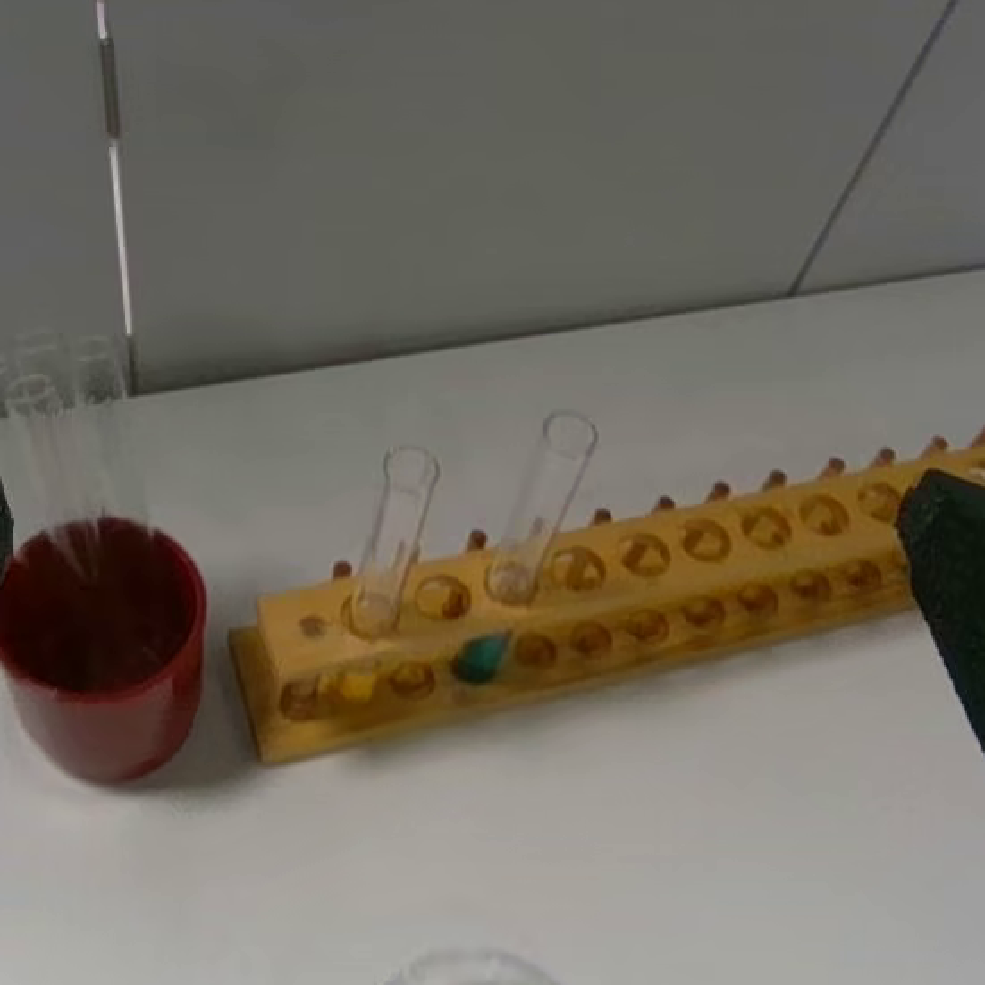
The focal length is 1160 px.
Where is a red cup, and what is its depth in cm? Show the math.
Position in the image: (97, 630)
Endpoints: (87, 780), (105, 518)
Span in pixels = sqrt((105 - 87)**2 + (780 - 518)**2) = 263 px
True span ~ 10.8 cm
Distance from the camera = focal length * true span / span in pixels = 1160 * 10.8 / 263 = 47.6 cm
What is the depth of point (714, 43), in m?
0.529
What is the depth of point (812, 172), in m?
0.619
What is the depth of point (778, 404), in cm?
64.7
